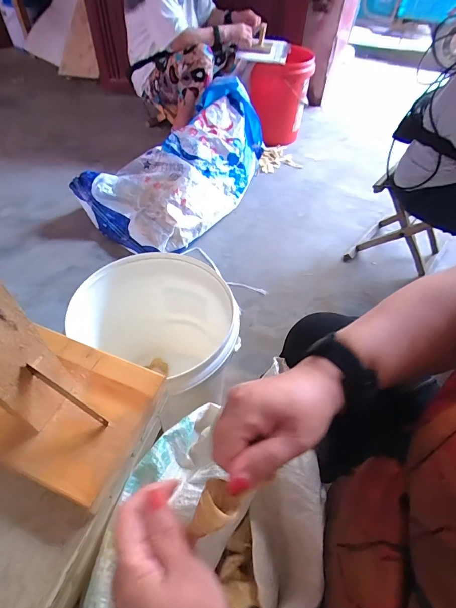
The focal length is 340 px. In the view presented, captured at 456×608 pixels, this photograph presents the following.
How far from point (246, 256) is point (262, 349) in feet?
1.24

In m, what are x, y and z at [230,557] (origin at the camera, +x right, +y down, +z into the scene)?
(0.003, 0.276, 0.375)

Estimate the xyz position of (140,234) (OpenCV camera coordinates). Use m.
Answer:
(-0.293, -0.234, 1.160)

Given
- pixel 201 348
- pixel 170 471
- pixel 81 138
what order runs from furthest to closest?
pixel 81 138
pixel 201 348
pixel 170 471

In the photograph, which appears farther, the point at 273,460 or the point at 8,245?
the point at 8,245

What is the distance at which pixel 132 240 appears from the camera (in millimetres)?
1168

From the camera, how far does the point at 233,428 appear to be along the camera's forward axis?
245 mm

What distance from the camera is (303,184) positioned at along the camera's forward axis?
157.8 centimetres

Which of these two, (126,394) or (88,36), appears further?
(88,36)

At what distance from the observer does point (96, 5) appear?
186.3 cm

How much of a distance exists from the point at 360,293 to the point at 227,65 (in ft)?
4.53

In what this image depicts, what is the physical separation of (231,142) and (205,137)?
0.12 meters

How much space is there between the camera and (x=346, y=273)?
3.946 ft

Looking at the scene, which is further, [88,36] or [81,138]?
[88,36]

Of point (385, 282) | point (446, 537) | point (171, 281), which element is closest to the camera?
point (446, 537)

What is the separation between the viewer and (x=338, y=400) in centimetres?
26.9

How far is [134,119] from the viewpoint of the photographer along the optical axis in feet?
5.49

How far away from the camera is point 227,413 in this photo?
25.3 centimetres

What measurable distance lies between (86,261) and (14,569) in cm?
97.9

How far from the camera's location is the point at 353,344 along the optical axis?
0.29 meters

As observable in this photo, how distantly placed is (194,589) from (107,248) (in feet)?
3.77

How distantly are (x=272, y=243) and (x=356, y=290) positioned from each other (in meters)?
0.34

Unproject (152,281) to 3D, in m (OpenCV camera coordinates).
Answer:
(-0.162, -0.049, 0.738)
